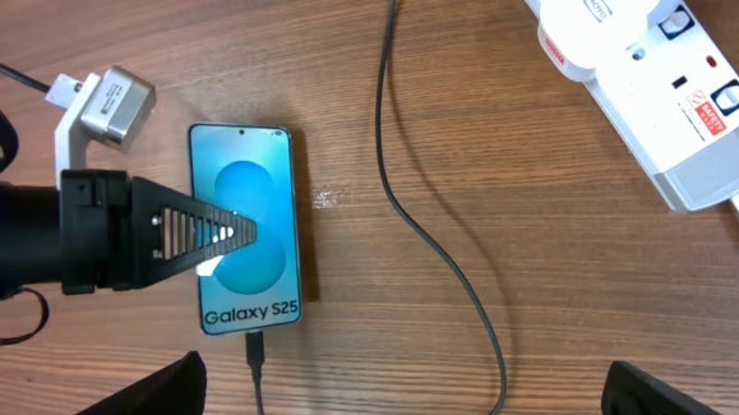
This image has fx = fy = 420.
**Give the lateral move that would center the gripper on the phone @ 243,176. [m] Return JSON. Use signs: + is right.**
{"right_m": -0.118}

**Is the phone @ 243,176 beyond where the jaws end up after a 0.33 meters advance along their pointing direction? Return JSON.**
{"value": false}

